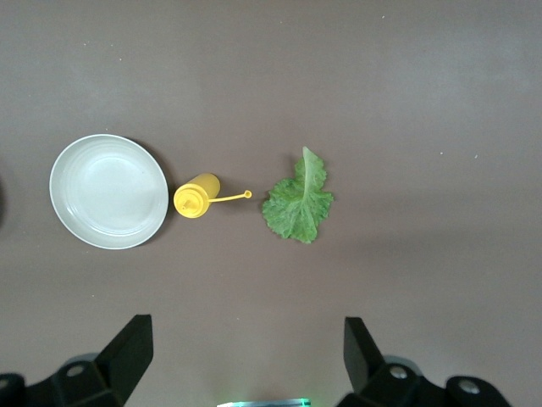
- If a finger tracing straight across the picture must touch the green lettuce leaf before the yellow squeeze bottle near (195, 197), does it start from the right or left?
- right
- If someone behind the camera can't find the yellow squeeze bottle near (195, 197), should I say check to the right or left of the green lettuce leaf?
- left
